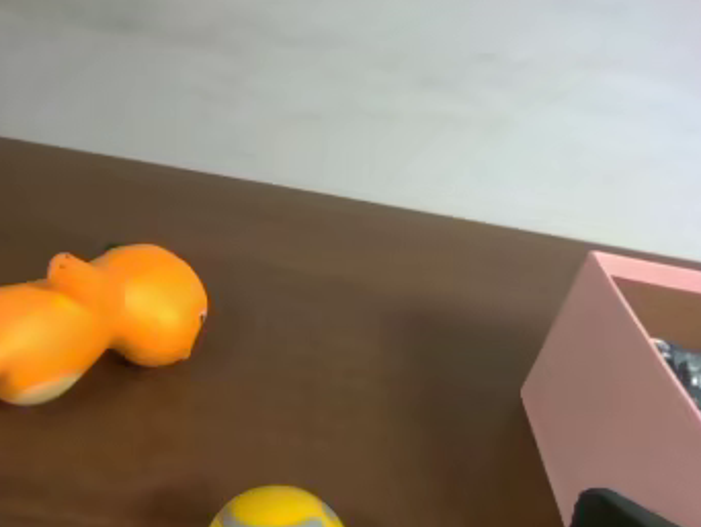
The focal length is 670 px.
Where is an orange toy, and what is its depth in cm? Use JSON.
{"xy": [31, 331], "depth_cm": 30.6}
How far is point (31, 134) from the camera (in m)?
0.626
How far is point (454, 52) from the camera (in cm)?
55.8
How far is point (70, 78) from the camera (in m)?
0.596
